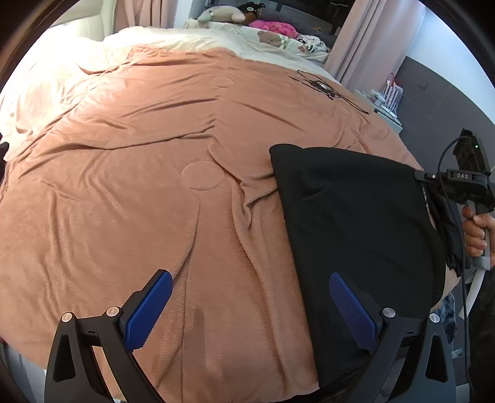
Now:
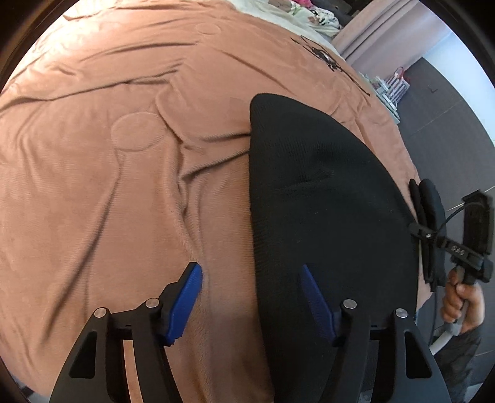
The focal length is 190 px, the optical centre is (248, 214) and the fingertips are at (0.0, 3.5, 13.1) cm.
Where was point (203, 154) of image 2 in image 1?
[256, 188]
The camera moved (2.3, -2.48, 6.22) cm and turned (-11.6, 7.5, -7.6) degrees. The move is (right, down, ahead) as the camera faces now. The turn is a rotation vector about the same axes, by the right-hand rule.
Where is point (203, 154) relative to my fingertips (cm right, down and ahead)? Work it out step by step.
Same point in image 1: (256, 188)
Lens distortion: too large to triangulate
Depth: about 14.3 cm
Right of the camera: about -3.5 cm
Down from the camera: about -4.7 cm
From the fingertips = (right, down, depth) - fingertips = (-3.5, -4.7, 14.3) - (0.0, 3.5, 13.1) = (-3.5, -8.2, 1.2) cm
Is that point where the fingertips would close? no
